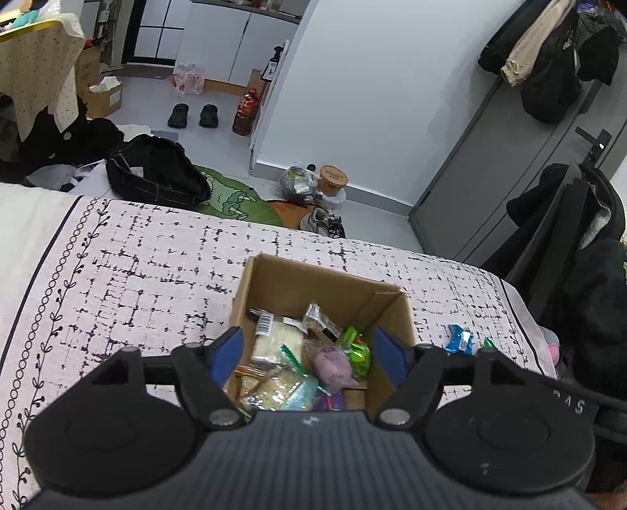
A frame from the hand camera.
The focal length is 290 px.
The surface at column 221, row 122 and the surface at column 402, row 74 are 111.2 cm apart.
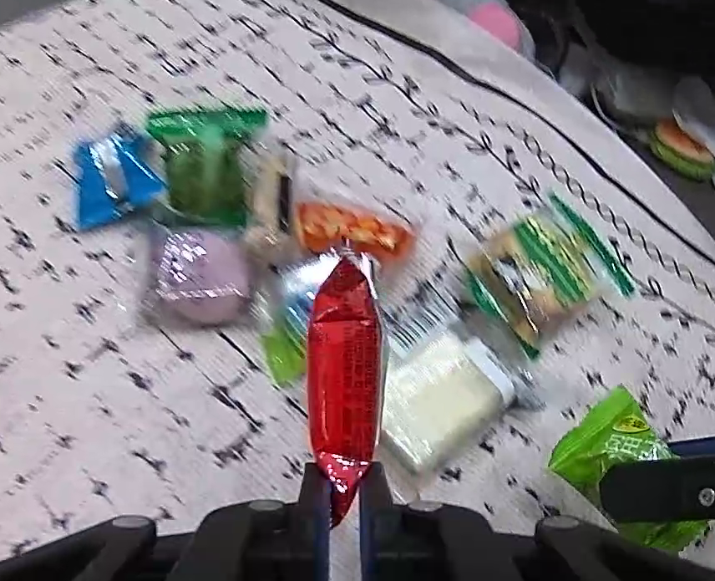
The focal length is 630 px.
The surface at column 250, row 293 and the surface at column 305, row 436 are 6.2 cm apart.
